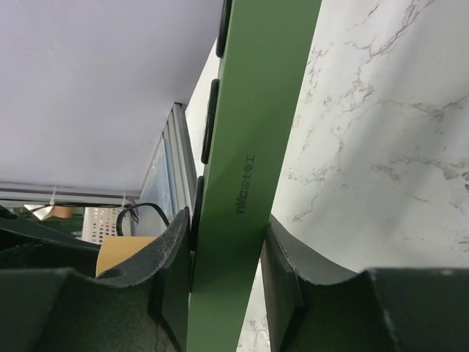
How should I move, left or right, to get my gripper in line with the yellow plug at pixel (121, 253)? Reply in plain English. Answer: Left!
What's the depth to the yellow plug at pixel (121, 253)? Reply in plain English. Answer: The depth is 14.4 centimeters.
